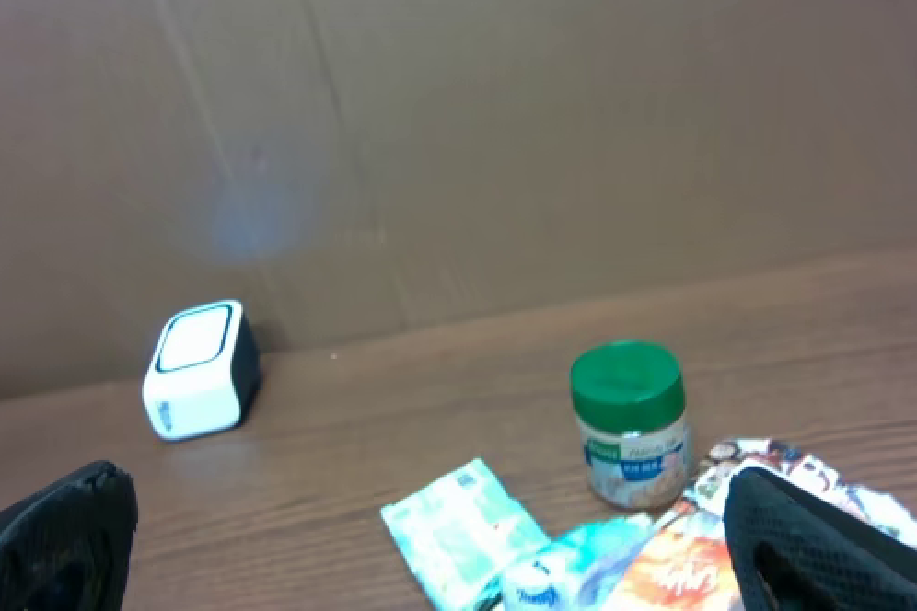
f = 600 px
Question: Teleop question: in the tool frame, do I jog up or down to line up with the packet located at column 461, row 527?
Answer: down

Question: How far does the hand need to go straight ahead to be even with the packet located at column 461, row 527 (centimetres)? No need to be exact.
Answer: 19cm

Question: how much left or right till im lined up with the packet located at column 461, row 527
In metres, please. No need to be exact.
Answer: right: 0.01m

